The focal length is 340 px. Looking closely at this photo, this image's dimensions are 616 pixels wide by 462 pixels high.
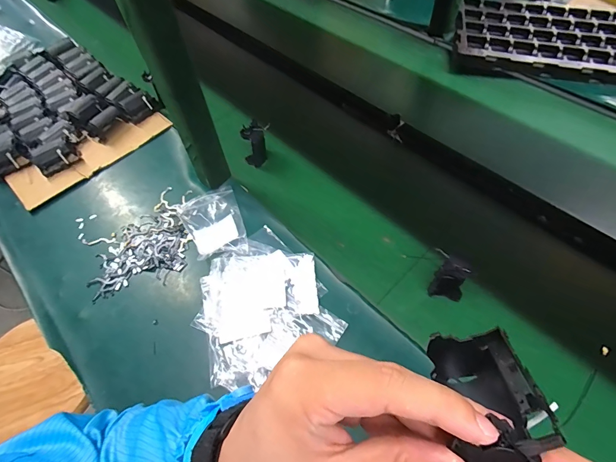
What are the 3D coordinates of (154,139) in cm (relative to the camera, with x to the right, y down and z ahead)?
(-30.2, -18.0, 67.8)

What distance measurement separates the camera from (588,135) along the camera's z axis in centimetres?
67.2

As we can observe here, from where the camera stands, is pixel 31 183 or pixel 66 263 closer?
pixel 66 263

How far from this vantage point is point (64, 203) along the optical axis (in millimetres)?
611

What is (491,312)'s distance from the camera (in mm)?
461

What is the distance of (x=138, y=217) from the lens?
0.58 meters

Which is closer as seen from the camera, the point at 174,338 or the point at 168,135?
the point at 174,338

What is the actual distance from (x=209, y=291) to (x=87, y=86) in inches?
21.61

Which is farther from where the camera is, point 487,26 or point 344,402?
point 487,26

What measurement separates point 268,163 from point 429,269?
1.139 ft

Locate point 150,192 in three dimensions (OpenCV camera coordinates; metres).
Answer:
(-0.275, -0.068, 0.604)

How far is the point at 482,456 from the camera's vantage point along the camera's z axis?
164mm

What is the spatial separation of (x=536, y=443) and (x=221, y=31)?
949mm

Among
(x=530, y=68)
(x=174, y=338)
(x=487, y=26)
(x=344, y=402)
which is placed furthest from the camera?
(x=487, y=26)

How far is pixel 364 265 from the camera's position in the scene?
516 mm

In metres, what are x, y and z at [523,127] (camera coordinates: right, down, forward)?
(0.459, -0.219, 0.725)

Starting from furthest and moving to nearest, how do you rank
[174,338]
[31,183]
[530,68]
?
1. [530,68]
2. [31,183]
3. [174,338]

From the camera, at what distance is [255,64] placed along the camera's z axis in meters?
0.89

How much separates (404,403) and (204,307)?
38.4 centimetres

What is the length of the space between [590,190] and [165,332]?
0.79 metres

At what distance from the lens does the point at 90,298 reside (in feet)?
1.65

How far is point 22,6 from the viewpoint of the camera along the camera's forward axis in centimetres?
98.2

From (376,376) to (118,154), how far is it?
68.1 centimetres
